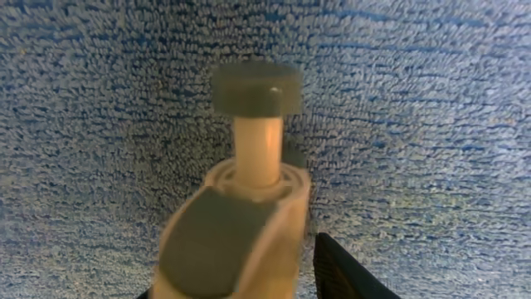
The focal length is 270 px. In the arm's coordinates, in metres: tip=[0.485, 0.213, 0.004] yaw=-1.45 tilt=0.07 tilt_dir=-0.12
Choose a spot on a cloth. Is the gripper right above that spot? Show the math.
Cloth: at (431, 99)
Where the gripper would land: (260, 250)
Gap right in the picture ~ 0.051 m
Gap up in the picture ~ 0.053 m
Picture right, in the arm's axes = (cos(yaw), sin(yaw)) = (cos(-1.45), sin(-1.45)) = (0.121, -0.993)
Picture up, in the arm's axes = (-sin(yaw), cos(yaw)) = (0.993, 0.121)
Move = gap right * picture right + gap up * picture up = 0.051 * (0.121, -0.993) + 0.053 * (0.993, 0.121) = (0.059, -0.044) m
Goal = tip + move = (0.485, 0.213) + (0.059, -0.044) = (0.544, 0.169) m
Length of the move = sqrt(0.059**2 + (-0.044)**2) = 0.074 m
Lined up (within 0.02 m)? 0.074 >= 0.02, so no
